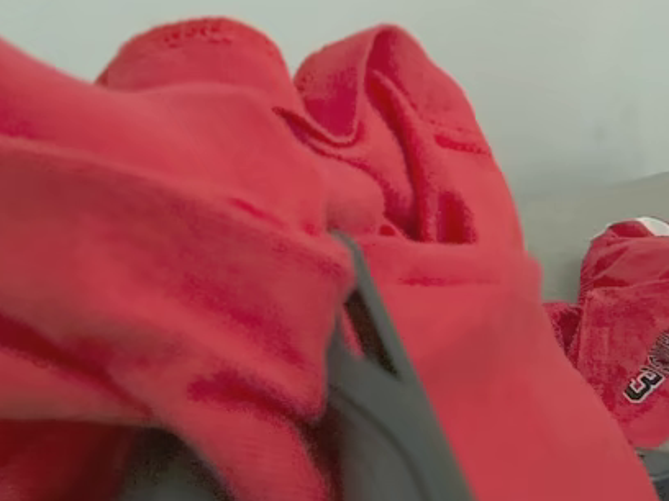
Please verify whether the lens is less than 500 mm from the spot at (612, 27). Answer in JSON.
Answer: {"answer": false}
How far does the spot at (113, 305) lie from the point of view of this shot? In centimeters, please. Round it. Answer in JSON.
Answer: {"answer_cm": 7}
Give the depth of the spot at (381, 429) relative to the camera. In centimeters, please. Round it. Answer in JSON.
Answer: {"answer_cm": 8}
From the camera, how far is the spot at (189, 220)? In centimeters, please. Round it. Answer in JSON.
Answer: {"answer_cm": 8}
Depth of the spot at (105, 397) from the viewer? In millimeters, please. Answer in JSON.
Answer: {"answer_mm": 76}
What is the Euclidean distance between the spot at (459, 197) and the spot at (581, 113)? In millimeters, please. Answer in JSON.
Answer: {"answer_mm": 1182}
